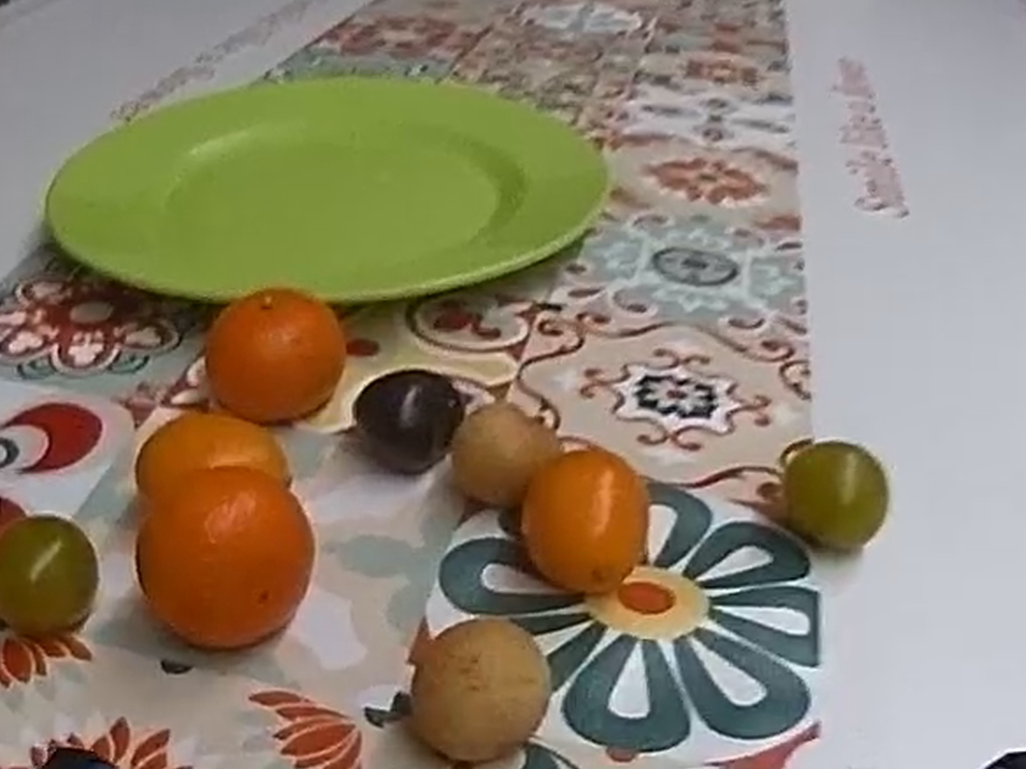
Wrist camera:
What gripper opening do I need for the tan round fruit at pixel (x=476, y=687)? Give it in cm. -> 2.7 centimeters
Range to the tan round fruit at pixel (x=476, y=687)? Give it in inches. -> 8.0 inches
